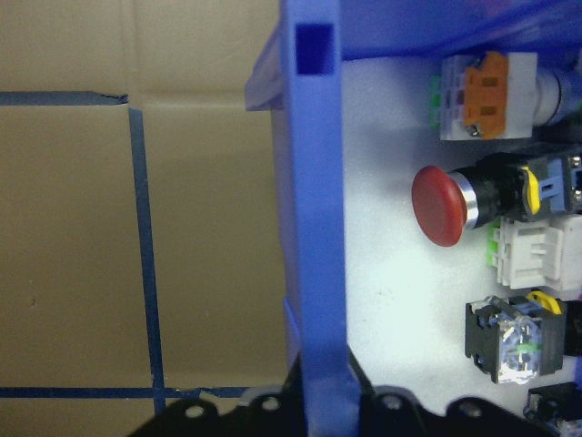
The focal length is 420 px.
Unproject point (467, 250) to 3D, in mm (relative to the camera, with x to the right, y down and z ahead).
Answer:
(89, 17, 217)

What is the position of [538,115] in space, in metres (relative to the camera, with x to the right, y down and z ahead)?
(0.110, -0.046, 0.189)

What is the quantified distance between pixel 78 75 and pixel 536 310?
0.329 m

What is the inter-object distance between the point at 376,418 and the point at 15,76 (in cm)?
33.6

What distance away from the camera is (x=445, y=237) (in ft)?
0.615

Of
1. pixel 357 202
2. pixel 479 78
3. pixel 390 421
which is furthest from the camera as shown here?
pixel 357 202

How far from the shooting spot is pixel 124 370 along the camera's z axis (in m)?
0.347

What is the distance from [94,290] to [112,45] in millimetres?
187

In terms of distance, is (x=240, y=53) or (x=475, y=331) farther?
(x=240, y=53)

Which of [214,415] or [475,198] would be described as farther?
[475,198]

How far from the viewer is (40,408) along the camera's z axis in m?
0.354

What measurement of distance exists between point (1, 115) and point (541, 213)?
1.167 feet

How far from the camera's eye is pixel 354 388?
0.333 ft

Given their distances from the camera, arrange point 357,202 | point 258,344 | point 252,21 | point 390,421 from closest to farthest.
point 390,421, point 357,202, point 252,21, point 258,344

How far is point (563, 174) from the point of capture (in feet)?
0.604

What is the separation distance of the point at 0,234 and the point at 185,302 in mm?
152

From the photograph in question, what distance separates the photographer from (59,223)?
0.324 meters

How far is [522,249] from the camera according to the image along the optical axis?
0.200 m

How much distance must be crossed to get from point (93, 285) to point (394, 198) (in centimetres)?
25.2

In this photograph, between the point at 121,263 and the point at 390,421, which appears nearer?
the point at 390,421

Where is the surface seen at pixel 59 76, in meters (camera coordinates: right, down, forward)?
(-0.171, -0.102, 0.305)

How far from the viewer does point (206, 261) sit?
0.330m

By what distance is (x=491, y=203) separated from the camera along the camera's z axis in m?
0.182
